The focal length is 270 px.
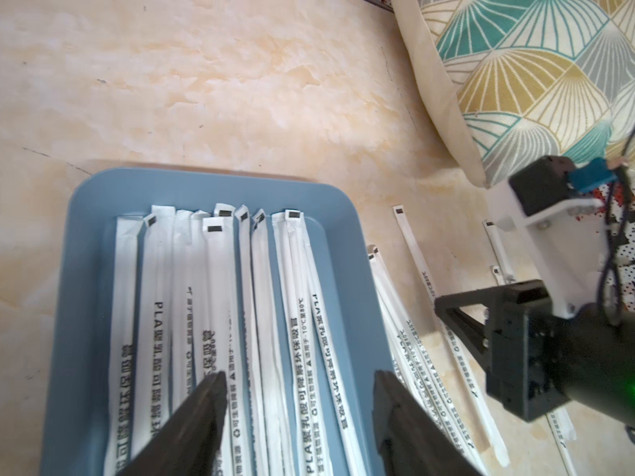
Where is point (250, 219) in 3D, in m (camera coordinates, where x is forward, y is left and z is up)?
(0.206, 0.053, 0.013)

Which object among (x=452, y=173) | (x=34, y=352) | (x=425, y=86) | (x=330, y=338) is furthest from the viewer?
(x=452, y=173)

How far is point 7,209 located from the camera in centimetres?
14.1

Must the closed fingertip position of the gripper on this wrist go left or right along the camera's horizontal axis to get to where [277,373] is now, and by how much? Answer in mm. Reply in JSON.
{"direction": "left", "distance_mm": 19}

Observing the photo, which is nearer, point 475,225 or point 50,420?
point 50,420

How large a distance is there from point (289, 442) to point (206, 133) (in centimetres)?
22.3

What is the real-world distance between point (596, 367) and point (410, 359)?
0.369 feet

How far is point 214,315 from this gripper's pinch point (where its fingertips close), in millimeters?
94

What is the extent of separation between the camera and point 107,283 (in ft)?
0.495

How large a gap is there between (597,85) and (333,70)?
26.3cm

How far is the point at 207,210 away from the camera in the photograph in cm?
19.3

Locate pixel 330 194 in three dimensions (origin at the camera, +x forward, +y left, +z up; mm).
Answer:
(217, -9, 33)

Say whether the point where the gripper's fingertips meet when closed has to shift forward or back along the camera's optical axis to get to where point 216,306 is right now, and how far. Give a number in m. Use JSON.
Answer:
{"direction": "forward", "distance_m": 0.075}

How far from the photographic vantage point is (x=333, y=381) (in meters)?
0.196

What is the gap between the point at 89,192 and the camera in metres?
0.135

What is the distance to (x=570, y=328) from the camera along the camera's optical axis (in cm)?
17.2

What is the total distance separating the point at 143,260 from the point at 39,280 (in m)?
0.053

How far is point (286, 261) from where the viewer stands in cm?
20.6

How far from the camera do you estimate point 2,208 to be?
0.140m

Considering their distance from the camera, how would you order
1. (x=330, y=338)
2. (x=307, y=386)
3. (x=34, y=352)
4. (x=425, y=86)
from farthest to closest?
(x=425, y=86) > (x=330, y=338) > (x=307, y=386) > (x=34, y=352)

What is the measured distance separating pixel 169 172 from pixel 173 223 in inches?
1.41

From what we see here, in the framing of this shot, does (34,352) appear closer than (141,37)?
Yes

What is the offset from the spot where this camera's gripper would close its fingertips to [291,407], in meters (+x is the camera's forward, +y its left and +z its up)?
(0.084, 0.010, -0.057)

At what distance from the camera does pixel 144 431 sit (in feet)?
0.447

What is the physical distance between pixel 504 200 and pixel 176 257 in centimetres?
23.0

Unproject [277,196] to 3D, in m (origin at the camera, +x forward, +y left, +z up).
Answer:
(0.205, 0.032, 0.030)
